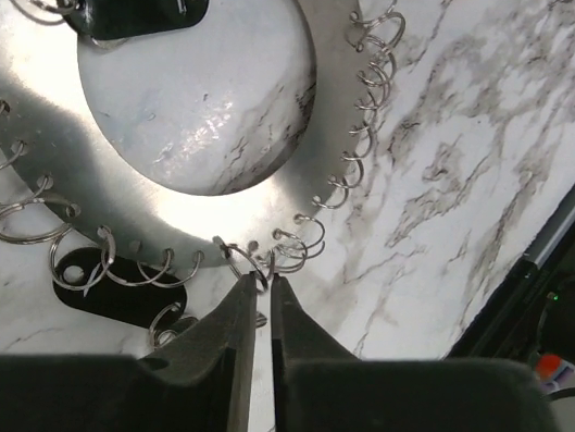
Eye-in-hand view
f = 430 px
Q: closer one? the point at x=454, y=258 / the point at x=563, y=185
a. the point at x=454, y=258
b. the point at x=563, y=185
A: a
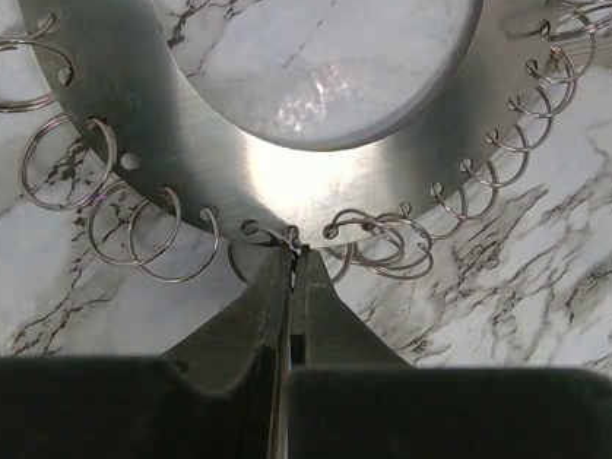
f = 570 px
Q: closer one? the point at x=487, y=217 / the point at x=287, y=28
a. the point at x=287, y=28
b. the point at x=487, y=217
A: a
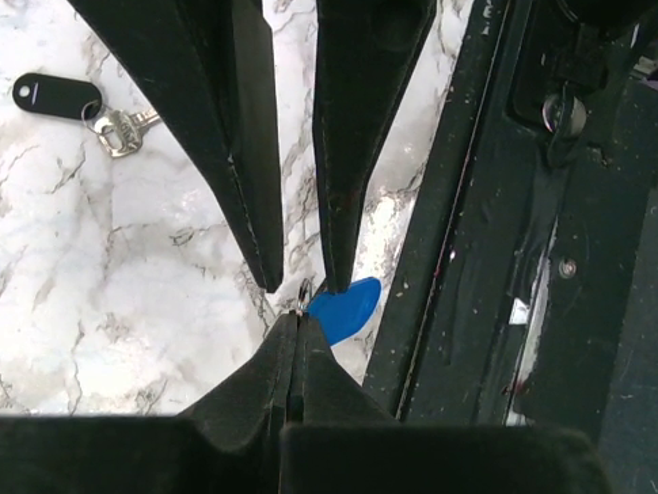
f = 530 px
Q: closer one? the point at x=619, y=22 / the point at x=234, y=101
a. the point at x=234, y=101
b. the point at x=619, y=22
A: a
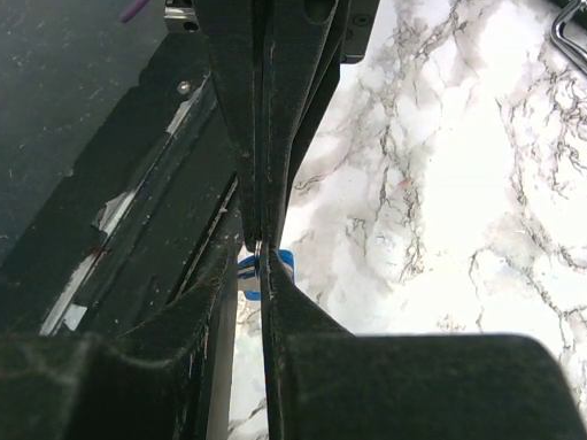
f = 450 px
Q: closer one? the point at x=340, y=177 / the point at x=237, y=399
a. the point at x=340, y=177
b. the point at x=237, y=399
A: b
